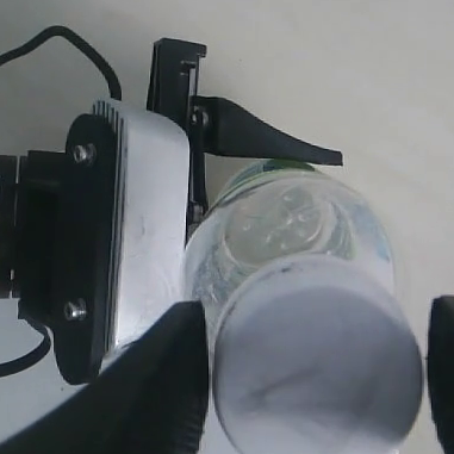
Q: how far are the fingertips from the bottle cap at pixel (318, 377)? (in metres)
Around 0.019m to the bottle cap at pixel (318, 377).

